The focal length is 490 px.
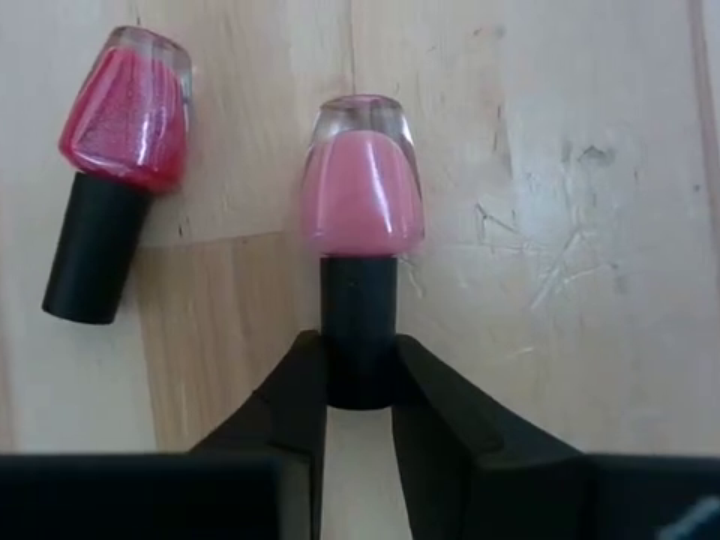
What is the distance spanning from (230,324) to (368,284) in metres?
0.040

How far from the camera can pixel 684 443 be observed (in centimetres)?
11.7

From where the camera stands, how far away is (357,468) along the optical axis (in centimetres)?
12.0

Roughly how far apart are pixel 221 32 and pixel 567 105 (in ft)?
0.271

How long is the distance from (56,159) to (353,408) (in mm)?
97

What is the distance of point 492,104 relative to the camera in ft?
0.375

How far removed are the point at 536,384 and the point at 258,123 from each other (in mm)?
91

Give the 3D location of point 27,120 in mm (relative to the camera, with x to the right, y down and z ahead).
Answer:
(-86, -39, 117)

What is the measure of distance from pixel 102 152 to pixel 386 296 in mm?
69

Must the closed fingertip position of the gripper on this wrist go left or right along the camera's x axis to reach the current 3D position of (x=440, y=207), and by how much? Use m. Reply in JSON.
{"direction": "right", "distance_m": 0.019}

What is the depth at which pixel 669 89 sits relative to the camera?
0.114m

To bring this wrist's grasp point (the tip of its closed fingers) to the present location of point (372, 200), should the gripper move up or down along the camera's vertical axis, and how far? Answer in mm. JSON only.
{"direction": "up", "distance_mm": 33}

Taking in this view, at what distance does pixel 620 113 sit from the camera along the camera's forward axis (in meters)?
0.114

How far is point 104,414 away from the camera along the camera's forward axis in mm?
119

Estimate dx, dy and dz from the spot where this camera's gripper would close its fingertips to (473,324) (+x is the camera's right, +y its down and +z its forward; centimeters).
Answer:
(2.7, -0.6, 0.9)

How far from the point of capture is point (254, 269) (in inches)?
4.66

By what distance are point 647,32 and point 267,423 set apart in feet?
0.381

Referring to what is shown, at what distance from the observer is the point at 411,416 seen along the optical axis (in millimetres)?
83

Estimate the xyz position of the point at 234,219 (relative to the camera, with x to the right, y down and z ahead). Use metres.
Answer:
(-0.031, -0.012, 0.118)

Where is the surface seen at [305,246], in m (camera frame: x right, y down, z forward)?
(-0.014, -0.006, 0.118)

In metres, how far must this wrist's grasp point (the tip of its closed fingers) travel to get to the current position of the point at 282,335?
0.021

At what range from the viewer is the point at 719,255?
115 millimetres
